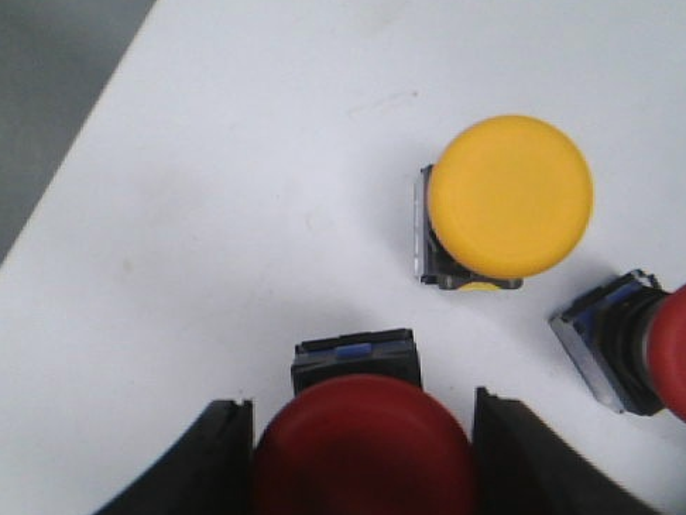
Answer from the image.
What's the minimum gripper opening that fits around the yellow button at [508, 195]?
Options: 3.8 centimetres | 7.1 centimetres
3.8 centimetres
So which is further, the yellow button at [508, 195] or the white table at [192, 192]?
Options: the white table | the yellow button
the white table
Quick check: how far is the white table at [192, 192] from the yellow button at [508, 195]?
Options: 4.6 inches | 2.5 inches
4.6 inches
